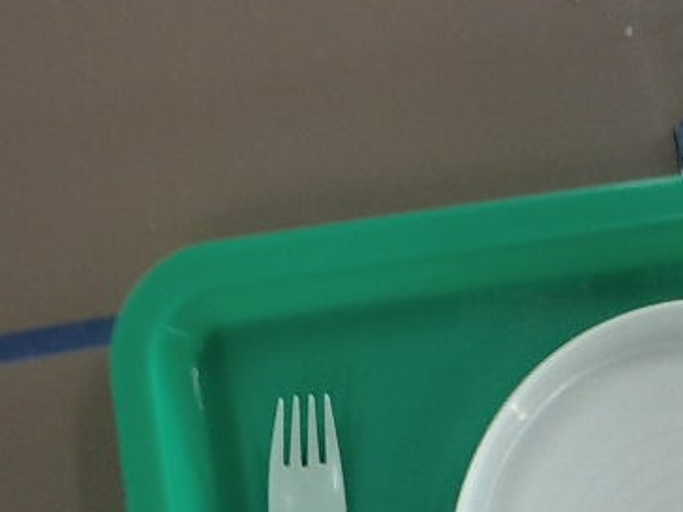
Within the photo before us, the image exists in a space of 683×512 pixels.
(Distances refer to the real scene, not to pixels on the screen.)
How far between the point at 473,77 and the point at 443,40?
0.060 ft

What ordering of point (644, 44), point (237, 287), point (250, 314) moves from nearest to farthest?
point (237, 287)
point (250, 314)
point (644, 44)

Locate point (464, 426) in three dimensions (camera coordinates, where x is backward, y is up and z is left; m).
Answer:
(-0.306, -0.058, -0.042)

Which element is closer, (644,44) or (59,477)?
(59,477)

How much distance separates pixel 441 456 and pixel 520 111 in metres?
0.127

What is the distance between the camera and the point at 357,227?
0.919 ft

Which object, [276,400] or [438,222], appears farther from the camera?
[276,400]

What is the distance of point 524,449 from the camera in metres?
0.295

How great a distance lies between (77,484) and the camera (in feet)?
0.975

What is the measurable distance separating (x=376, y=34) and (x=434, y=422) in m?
0.143

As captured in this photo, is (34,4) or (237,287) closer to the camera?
(237,287)

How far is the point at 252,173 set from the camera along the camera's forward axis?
314mm

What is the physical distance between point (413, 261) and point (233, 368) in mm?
74

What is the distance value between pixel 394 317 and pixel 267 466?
67 millimetres

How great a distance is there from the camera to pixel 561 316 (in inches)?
12.33

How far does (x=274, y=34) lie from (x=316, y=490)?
0.538 ft

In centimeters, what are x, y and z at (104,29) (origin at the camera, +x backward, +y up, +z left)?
(-31.7, 8.5, 8.9)

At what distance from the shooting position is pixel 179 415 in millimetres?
285

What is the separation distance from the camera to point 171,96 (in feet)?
1.036

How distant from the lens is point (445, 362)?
30.8 centimetres

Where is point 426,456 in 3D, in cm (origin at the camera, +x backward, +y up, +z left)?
(-30.4, -6.8, -2.9)

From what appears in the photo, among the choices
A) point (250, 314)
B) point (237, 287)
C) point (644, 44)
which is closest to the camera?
point (237, 287)

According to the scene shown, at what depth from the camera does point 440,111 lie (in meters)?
0.322
